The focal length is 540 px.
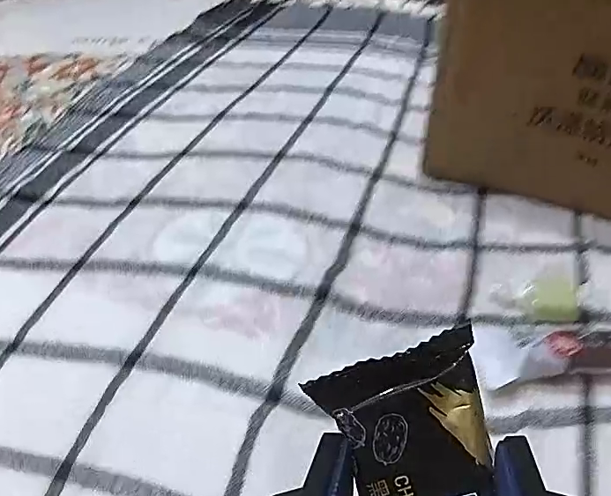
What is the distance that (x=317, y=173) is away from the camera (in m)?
0.304

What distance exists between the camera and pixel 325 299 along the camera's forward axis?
227mm

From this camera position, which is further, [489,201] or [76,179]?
[76,179]

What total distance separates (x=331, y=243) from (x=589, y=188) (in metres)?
0.145

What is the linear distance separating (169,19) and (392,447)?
594mm

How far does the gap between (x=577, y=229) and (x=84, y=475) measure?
0.861 ft

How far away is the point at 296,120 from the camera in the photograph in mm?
359

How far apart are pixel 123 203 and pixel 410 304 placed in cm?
16.5

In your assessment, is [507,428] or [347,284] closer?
[507,428]

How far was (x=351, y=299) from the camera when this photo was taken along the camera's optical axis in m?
0.227

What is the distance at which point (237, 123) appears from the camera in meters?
0.355

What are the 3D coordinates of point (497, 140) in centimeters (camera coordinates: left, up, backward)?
(-9.9, 5.9, -27.0)

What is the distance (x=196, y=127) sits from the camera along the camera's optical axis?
355mm

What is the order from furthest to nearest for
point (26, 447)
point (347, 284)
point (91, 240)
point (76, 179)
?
1. point (76, 179)
2. point (91, 240)
3. point (347, 284)
4. point (26, 447)

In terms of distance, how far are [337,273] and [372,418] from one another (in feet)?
0.416

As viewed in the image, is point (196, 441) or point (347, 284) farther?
point (347, 284)

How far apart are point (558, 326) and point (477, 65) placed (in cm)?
13.3

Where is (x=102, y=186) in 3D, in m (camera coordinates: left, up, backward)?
(0.120, 0.038, -0.301)

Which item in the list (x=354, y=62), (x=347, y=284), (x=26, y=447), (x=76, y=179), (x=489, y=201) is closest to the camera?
(x=26, y=447)

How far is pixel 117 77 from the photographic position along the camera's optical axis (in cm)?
43.9

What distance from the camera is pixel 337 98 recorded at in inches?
15.29

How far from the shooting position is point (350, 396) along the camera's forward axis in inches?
4.62

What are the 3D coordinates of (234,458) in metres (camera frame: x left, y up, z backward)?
(0.025, -0.068, -0.170)
